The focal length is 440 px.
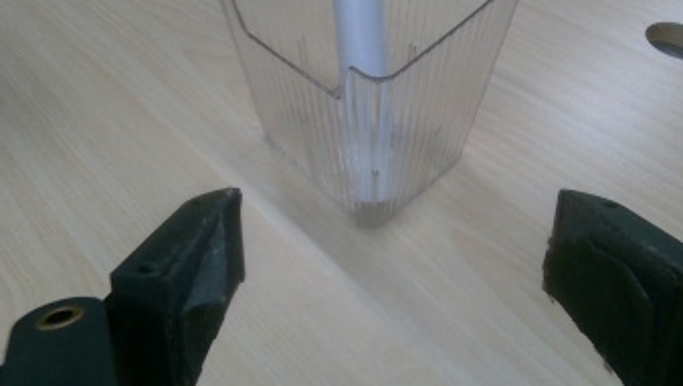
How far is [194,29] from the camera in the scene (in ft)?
1.149

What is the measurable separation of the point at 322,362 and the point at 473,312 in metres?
0.075

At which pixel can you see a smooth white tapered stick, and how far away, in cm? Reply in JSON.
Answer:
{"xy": [358, 3], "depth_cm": 20.3}

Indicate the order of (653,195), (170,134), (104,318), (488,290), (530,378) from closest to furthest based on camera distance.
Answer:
(104,318) → (530,378) → (488,290) → (653,195) → (170,134)

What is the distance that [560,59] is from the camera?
0.317m

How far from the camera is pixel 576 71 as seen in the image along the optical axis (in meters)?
0.309

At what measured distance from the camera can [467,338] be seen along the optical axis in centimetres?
20.2

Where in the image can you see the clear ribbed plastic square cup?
(413, 122)

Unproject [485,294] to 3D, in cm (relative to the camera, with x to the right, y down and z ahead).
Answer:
(7.1, 5.0, 21.5)

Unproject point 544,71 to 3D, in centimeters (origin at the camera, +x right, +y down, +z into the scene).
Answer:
(14.7, -8.8, 31.0)

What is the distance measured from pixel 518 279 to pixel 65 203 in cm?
25.2

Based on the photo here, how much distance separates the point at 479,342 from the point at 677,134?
0.650ft

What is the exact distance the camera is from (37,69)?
12.84 inches

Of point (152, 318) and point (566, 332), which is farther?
point (566, 332)

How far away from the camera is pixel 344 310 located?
0.696 ft

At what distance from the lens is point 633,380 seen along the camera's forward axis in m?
0.072

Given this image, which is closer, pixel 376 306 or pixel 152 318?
pixel 152 318

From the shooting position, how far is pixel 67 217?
0.816ft

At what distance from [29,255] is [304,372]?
0.160 metres
